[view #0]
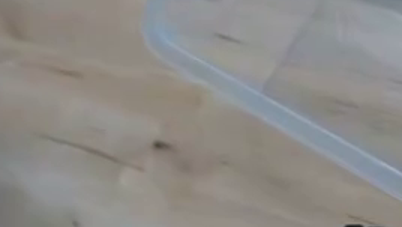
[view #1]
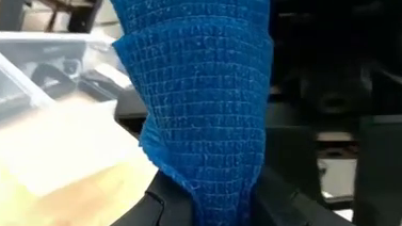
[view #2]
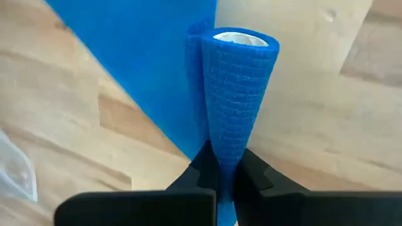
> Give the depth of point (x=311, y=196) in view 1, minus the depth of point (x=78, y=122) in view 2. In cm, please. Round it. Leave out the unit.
-7
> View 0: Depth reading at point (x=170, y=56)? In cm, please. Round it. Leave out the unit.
32
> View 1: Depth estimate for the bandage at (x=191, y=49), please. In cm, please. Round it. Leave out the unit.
8
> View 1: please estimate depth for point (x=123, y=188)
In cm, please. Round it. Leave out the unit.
53
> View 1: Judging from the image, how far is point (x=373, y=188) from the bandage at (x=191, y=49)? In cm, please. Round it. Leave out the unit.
8
